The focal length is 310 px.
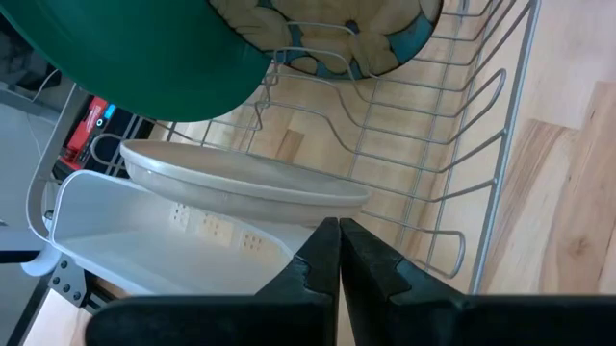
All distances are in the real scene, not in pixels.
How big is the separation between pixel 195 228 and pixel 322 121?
18.0cm

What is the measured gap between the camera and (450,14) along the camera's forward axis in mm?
325

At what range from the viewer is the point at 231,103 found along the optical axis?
1.042ft

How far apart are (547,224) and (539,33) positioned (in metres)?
0.183

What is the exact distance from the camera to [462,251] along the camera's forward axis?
273 millimetres

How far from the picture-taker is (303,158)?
0.341 m

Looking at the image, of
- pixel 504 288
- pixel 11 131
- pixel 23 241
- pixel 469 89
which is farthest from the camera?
pixel 11 131

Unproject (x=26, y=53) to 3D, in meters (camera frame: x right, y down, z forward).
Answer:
(-1.543, -0.667, 1.677)

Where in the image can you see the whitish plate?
(241,178)

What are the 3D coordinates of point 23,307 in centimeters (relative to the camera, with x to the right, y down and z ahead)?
(-139.6, 63.7, 150.3)

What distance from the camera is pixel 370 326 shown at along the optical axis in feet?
0.231

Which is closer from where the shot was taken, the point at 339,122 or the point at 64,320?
the point at 339,122

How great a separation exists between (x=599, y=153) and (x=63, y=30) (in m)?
0.428

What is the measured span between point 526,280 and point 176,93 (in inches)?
13.42

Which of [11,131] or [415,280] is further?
[11,131]

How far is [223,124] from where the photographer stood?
0.378 metres

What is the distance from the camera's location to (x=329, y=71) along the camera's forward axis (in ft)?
1.109

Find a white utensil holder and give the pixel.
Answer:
[140,234]

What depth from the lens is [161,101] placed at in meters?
0.267
